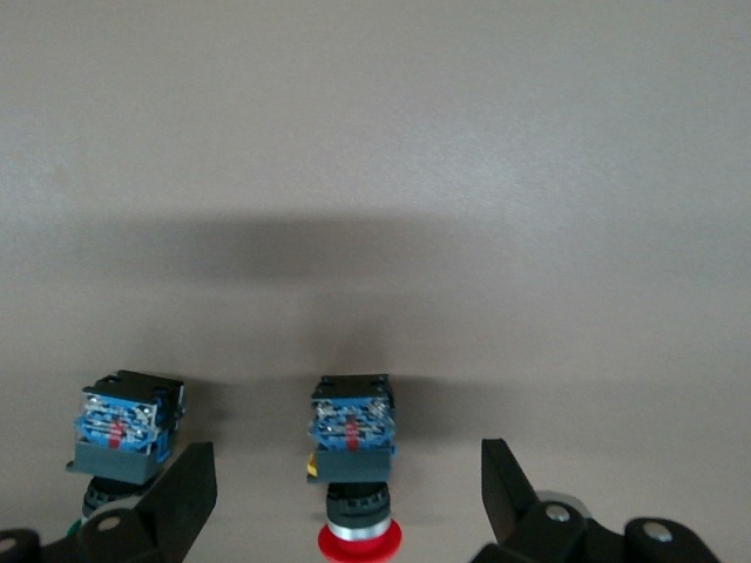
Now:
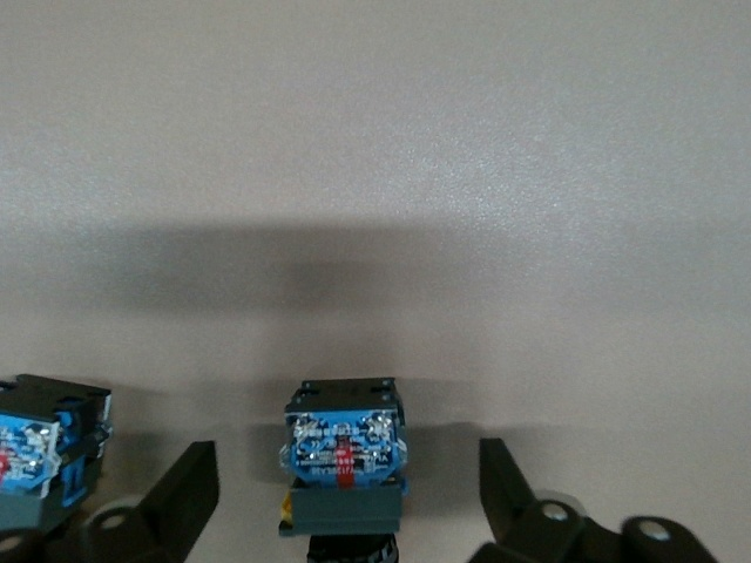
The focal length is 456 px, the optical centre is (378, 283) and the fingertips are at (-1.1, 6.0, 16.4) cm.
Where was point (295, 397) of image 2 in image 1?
[317, 388]
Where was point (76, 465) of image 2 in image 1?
[164, 434]
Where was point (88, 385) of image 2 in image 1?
[169, 378]
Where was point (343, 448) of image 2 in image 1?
[350, 423]
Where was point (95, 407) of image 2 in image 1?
[175, 395]
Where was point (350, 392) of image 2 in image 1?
[356, 384]
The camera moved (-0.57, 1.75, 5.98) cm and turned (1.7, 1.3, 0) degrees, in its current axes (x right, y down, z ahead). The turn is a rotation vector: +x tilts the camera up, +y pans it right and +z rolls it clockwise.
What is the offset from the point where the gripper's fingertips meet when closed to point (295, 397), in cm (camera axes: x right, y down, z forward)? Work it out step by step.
Same point in image 1: (317, 388)
Lens distortion: small
With the camera's turn undone = (317, 388) rotated by (-1.7, -1.3, 0) degrees = (306, 403)
Shift in x = 306 - 295 = 11 px
Pixels from centre = 306 - 378 = -72 px
Depth = (focal length * move right - pixels from centre * move ahead) / shift = (456 * (-0.57) - (-72) * 5.98) / 11 = (-259.92 - (-430.56)) / 11 = 170.64 / 11 = 15.5 cm
Right of the camera = (x - centre x) * depth / focal length = (295 - 378) * 15.5 / 456 = -2.8 cm
Down from the camera = (y - centre y) * depth / focal length = (397 - 283) * 15.5 / 456 = 3.9 cm
Offset = (right, down, depth) - fingertips = (-2.8, 3.9, 15.5) - (-1.1, 6.0, 16.4) = (-1.7, -2.1, -0.9) cm
Between the fingers? no
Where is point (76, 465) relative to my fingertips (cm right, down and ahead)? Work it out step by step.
Same point in image 1: (164, 434)
Lens distortion: small
With the camera's turn undone = (164, 434) rotated by (-1.7, -1.3, 0) degrees = (149, 451)
Shift in x = 149 - 76 = 73 px
Pixels from centre = 149 - 378 = -229 px
Depth = (focal length * move right - pixels from centre * move ahead) / shift = (456 * (-0.57) - (-229) * 5.98) / 73 = (-259.92 - (-1369.42)) / 73 = 1109.5 / 73 = 15.2 cm
Right of the camera = (x - centre x) * depth / focal length = (76 - 378) * 15.2 / 456 = -10.1 cm
Down from the camera = (y - centre y) * depth / focal length = (465 - 283) * 15.2 / 456 = 6.1 cm
Offset = (right, down, depth) - fingertips = (-10.1, 6.1, 15.2) - (-1.1, 6.0, 16.4) = (-9.0, 0.1, -1.2) cm
Between the fingers? no
